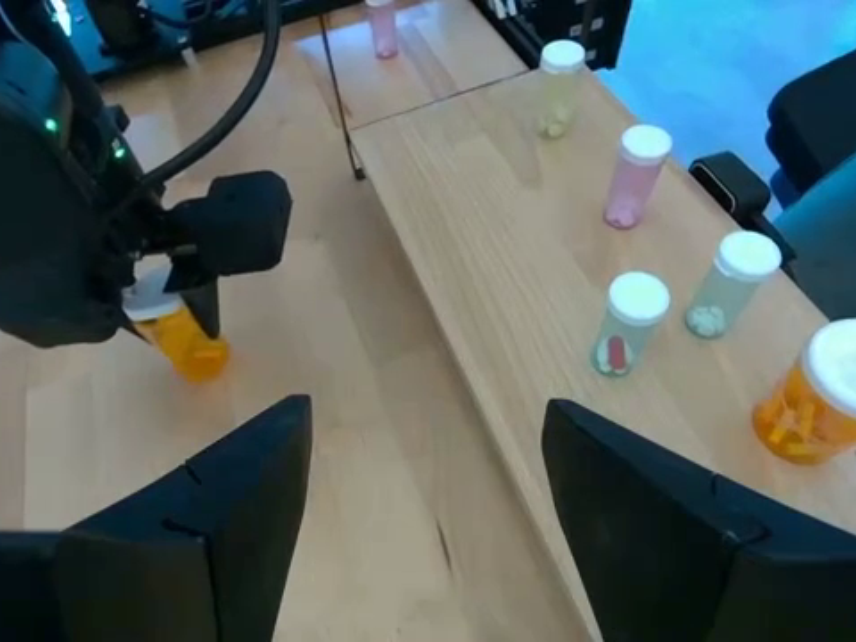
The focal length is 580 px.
Operator: How far do I shift left or right to line up with the bottle @ 186,339 (m)?
Robot: 0.129 meters left
Operator: would 0.1 meters of forward travel leave the gripper short of the bottle @ 186,339
Answer yes or no.
Robot: yes
